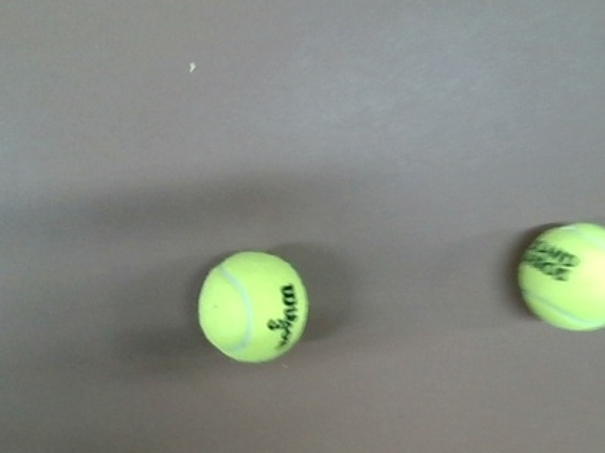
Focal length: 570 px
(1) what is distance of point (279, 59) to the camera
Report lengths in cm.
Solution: 36.7
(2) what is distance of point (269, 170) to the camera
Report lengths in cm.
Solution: 37.6
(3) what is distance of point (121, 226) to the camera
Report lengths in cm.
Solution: 38.4
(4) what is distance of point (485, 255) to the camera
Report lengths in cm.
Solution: 38.0
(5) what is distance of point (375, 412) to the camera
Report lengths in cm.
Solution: 39.7
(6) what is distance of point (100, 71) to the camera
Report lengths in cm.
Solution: 37.0
